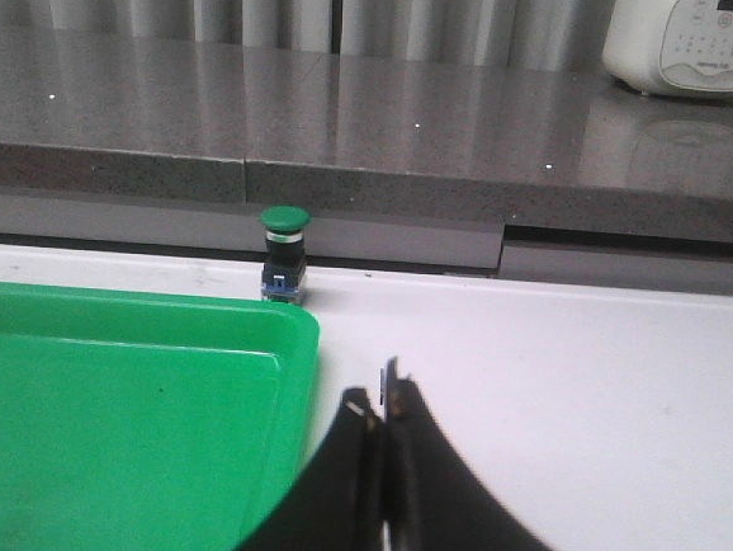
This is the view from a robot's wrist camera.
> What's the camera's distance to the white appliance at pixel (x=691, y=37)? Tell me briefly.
Roughly 0.824 meters from the viewpoint.
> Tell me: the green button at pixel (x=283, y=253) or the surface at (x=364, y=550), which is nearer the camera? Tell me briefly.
Going with the surface at (x=364, y=550).
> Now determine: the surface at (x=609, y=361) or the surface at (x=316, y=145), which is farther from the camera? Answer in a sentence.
My answer is the surface at (x=316, y=145).
